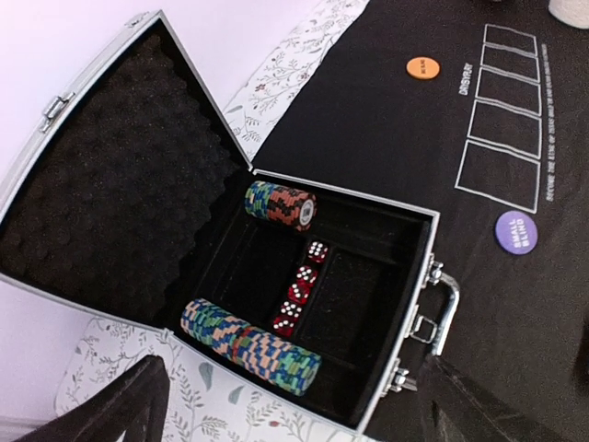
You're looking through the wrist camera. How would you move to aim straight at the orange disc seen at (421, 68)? Right 18.8 centimetres and up 11.2 centimetres
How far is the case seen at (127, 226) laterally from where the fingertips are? Left 13.2 centimetres
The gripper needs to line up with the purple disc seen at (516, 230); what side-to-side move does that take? Right 22.3 centimetres
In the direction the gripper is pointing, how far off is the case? Approximately 13.9 centimetres
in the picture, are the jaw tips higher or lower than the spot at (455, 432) Higher
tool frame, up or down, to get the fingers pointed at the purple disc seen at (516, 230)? Down
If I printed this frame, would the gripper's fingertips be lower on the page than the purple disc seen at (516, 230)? Yes
